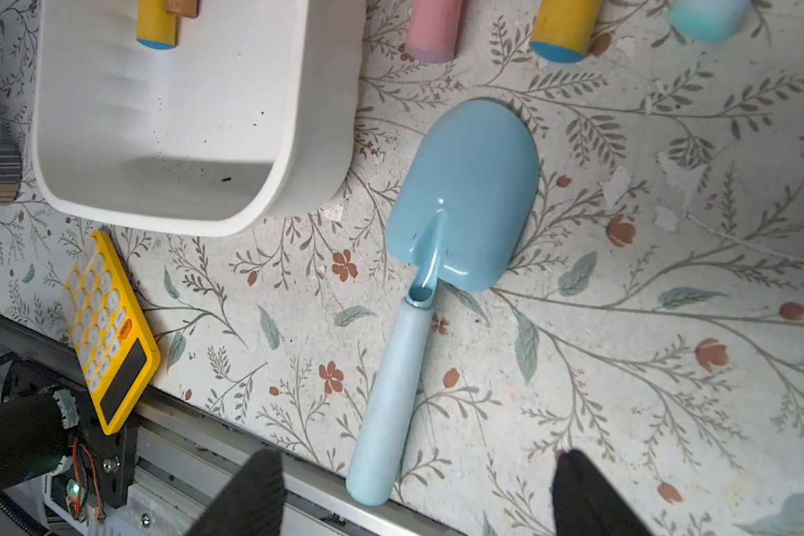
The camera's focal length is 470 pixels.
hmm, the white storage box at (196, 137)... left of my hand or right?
Left.
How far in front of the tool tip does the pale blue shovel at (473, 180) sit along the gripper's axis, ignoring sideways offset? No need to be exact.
147 millimetres.
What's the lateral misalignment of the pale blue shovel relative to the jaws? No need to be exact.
Right 23 millimetres.
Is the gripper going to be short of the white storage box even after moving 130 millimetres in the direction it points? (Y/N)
Y.
